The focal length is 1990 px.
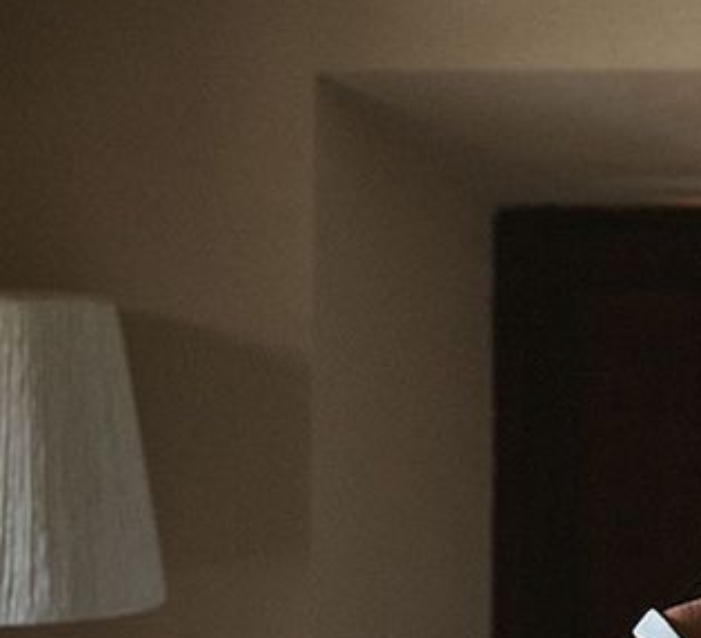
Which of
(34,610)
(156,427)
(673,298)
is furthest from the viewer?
(673,298)

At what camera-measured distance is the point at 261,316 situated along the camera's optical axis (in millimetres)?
2741

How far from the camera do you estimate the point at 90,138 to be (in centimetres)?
278

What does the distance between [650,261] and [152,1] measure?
3.63 ft

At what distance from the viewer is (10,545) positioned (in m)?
2.34

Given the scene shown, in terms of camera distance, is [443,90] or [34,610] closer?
[34,610]

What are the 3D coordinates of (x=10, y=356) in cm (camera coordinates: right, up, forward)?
(-40, -5, 238)

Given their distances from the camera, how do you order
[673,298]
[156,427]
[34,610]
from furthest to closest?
[673,298]
[156,427]
[34,610]

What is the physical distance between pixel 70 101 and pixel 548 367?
42.2 inches

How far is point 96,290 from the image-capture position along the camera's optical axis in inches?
109

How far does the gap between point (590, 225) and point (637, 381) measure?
0.94ft

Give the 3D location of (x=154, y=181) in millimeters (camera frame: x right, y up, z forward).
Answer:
(-266, 187, 2769)

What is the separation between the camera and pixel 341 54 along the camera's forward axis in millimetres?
2735

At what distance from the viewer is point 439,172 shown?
3.25 meters

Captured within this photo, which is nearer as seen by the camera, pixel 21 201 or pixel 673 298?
pixel 21 201

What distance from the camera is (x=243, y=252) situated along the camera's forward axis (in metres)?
2.75

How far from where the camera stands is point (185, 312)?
275cm

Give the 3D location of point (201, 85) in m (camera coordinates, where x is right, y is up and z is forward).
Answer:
(-0.20, 0.32, 2.76)

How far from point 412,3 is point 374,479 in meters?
0.71

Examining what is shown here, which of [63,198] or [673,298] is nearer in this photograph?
[63,198]

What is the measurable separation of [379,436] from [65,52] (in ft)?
2.37

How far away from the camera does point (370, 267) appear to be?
296cm

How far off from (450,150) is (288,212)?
50 centimetres
